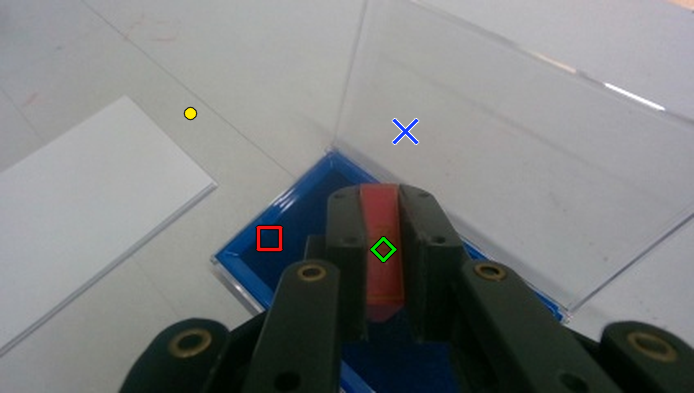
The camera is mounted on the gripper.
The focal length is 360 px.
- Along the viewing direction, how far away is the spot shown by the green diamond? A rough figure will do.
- about 0.10 metres
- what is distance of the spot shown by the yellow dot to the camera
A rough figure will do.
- about 0.24 metres
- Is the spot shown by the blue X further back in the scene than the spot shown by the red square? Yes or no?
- yes
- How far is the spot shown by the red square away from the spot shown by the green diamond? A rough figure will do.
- about 0.09 metres
